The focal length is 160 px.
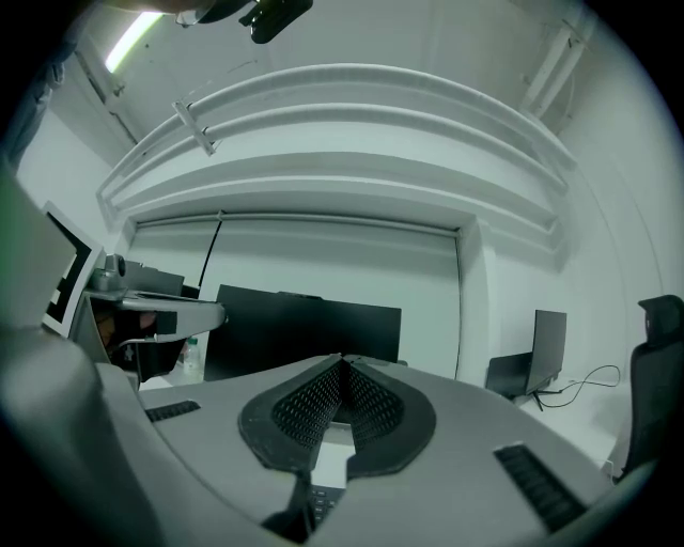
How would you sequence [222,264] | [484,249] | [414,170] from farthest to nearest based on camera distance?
[222,264] > [414,170] > [484,249]

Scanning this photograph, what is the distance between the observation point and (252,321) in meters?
0.39

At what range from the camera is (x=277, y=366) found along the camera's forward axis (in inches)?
13.88

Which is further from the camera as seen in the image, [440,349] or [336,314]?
[440,349]

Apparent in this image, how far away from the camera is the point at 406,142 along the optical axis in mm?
794

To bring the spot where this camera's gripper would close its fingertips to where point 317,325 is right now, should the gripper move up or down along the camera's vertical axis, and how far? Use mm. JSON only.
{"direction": "down", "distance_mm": 70}

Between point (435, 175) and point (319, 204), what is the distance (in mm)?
730

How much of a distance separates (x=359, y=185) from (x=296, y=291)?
0.69 meters

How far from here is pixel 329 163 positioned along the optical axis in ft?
2.74

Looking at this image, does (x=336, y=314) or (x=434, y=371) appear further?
(x=434, y=371)

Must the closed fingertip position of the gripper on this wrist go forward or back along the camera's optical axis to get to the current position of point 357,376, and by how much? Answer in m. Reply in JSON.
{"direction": "back", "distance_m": 0.019}

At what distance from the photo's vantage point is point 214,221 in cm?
105.0

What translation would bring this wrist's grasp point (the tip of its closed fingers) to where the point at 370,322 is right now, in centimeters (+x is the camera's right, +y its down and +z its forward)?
(7.2, 6.2, 27.7)

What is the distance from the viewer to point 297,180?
842mm

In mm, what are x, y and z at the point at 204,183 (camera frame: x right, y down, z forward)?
(-1089, -724, 925)

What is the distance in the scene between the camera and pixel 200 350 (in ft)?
2.30

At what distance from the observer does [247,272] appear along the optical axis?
0.92m

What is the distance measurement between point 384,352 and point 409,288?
1.995 feet

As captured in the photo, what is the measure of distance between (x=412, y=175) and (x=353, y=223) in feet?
1.54

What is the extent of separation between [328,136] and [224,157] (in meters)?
0.73

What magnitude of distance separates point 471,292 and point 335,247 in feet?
2.78

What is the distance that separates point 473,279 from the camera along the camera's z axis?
775 mm

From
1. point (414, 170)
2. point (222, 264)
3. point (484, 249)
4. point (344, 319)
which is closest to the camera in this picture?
point (344, 319)

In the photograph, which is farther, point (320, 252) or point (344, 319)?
point (320, 252)

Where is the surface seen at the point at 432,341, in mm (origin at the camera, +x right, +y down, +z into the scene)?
(500, 373, 806)

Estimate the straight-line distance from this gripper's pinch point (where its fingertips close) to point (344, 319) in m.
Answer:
0.29

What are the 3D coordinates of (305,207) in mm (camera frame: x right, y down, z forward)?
(-242, -426, 955)
